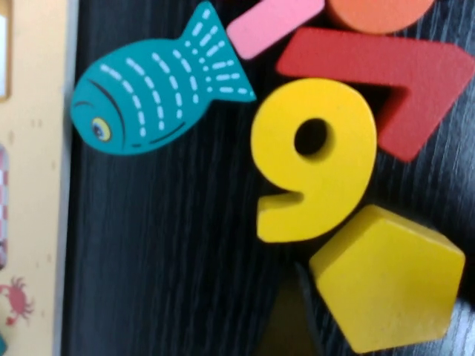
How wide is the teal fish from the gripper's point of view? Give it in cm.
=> around 2.2 centimetres
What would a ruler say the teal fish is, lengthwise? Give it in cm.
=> around 3.9 centimetres
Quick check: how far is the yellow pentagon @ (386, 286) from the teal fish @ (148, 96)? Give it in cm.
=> around 7.0 centimetres
